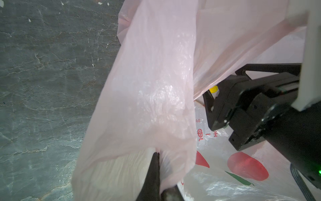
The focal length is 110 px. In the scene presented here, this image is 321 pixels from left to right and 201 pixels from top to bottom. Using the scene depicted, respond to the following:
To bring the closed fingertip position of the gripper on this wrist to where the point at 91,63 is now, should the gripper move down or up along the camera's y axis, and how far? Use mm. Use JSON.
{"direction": "up", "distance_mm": 104}

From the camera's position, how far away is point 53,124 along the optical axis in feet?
0.568

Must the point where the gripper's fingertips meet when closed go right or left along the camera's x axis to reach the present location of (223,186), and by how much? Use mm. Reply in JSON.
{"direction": "right", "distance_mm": 100}

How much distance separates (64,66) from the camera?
18.4 cm

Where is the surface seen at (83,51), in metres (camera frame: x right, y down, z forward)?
(-0.135, -0.071, 0.197)

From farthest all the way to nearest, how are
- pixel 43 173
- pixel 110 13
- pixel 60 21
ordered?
1. pixel 110 13
2. pixel 60 21
3. pixel 43 173

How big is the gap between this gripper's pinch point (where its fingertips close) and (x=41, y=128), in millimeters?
191

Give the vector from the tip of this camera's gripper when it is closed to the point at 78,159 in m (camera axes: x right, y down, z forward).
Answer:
(-0.107, 0.027, 0.053)

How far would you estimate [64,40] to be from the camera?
186mm

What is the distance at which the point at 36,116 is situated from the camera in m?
0.166

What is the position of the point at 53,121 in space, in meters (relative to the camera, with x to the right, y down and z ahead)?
(-0.165, 0.037, 0.173)

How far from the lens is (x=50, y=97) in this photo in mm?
174

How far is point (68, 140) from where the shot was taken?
0.179m

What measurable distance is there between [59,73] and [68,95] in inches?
1.35

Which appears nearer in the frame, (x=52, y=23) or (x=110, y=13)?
(x=52, y=23)

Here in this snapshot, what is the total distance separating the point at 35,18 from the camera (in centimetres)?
17.3

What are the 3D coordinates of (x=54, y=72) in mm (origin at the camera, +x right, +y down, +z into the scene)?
(-168, -34, 178)

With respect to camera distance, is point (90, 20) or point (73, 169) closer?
point (73, 169)

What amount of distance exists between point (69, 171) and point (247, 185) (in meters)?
0.280

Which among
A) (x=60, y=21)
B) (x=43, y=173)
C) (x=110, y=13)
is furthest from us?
(x=110, y=13)

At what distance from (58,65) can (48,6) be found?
0.295ft

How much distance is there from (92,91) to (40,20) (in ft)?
0.411

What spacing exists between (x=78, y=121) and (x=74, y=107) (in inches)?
0.89

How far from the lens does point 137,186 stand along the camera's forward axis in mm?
104

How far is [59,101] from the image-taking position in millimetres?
178

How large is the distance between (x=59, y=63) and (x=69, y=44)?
0.034m
